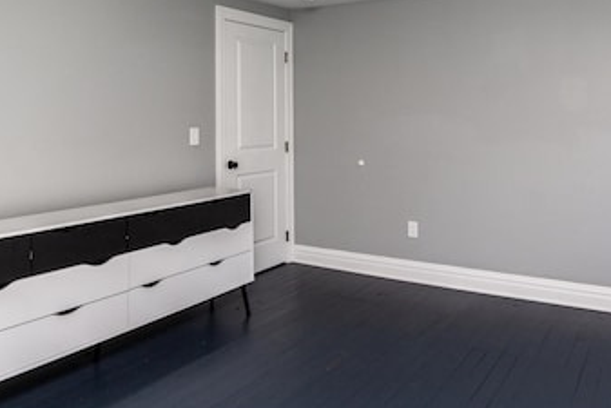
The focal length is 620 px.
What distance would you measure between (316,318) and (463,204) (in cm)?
148

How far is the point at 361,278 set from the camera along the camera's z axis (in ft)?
16.5

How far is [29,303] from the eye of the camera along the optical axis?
9.14 ft

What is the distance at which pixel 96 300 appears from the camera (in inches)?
123

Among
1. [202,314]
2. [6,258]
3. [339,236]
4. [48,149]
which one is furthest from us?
[339,236]

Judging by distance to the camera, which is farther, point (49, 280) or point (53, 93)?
point (53, 93)

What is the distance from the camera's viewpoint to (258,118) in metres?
5.11

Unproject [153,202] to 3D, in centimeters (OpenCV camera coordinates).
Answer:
(-89, -1, 374)

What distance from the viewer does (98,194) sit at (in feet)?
12.4

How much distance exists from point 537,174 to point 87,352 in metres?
3.12

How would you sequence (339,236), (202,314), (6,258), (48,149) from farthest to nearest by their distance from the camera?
(339,236), (202,314), (48,149), (6,258)

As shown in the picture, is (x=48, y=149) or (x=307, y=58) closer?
(x=48, y=149)

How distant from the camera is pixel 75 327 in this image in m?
3.02

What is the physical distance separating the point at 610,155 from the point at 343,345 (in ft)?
7.13

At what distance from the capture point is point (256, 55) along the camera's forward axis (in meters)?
5.05

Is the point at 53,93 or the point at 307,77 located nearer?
the point at 53,93

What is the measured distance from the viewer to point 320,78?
531 cm

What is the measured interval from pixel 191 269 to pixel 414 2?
2645 millimetres

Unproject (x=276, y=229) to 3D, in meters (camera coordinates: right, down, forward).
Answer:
(-0.24, 0.22, 5.39)

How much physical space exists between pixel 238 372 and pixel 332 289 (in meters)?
1.66

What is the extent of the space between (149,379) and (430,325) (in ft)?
5.72

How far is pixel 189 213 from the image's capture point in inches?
144

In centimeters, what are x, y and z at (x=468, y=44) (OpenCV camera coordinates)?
(119, -116, 453)
